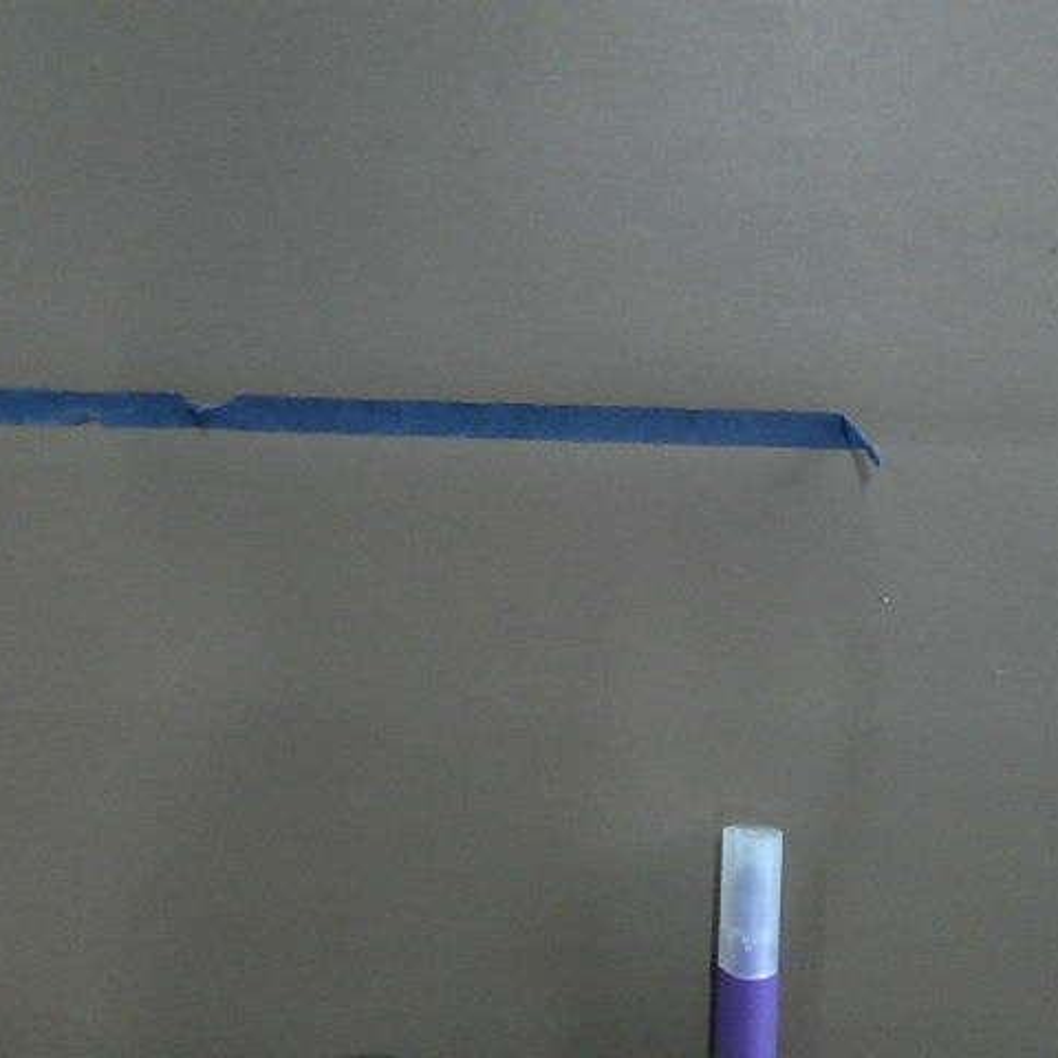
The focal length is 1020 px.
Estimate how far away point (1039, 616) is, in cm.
27.7
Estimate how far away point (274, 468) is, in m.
0.279
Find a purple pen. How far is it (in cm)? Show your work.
Position in the image: (750, 913)
Edge pixels: (718, 940), (778, 942)
Apparent size = √((778 − 718)² + (942 − 940)²) = 60 px
Actual size ≈ 1.5 cm
Distance = focal length × actual size ÷ apparent size = 1020 × 1.5 ÷ 60 = 25.5 cm
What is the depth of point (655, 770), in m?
0.275
